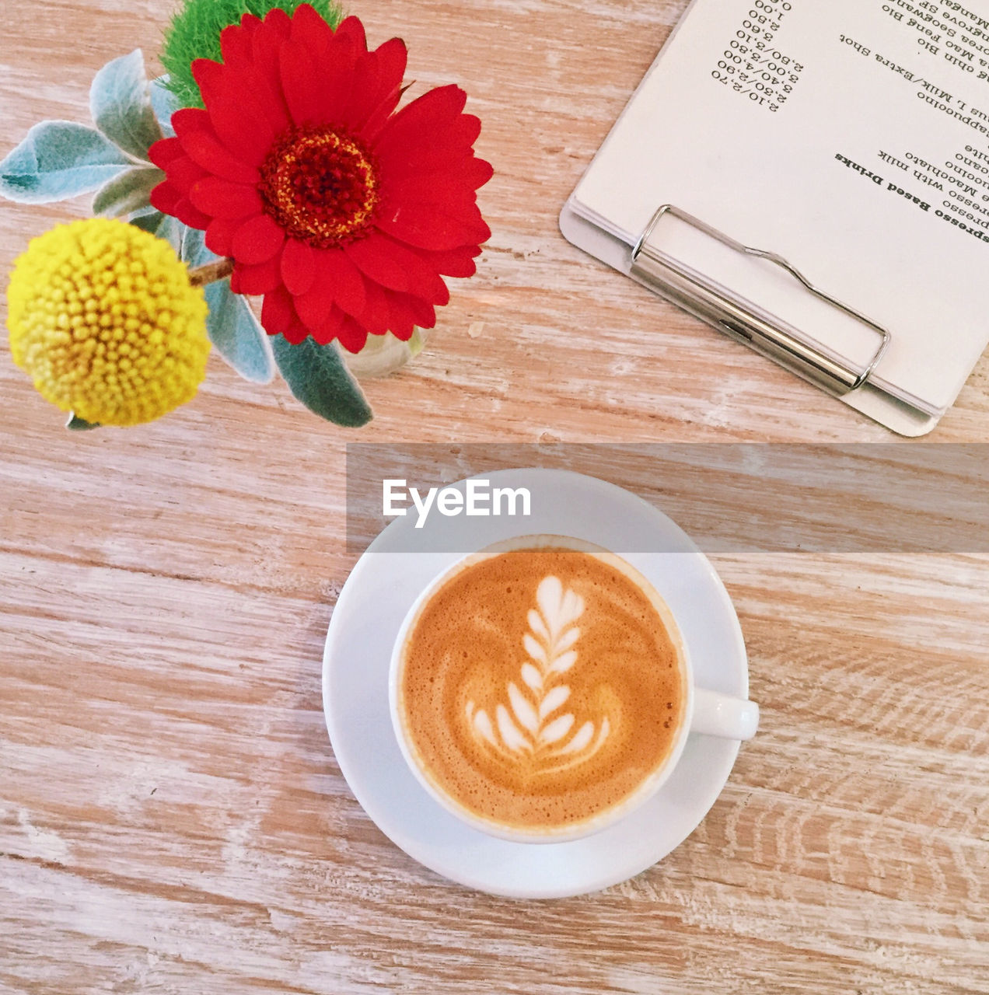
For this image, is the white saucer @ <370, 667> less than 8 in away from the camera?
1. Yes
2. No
2. No
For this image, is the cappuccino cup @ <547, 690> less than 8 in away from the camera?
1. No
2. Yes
1. No
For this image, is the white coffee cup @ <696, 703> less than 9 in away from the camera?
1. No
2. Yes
1. No
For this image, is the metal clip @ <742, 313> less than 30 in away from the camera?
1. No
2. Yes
2. Yes
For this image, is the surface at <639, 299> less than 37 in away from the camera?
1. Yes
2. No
1. Yes
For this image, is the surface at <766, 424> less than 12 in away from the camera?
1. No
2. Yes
1. No
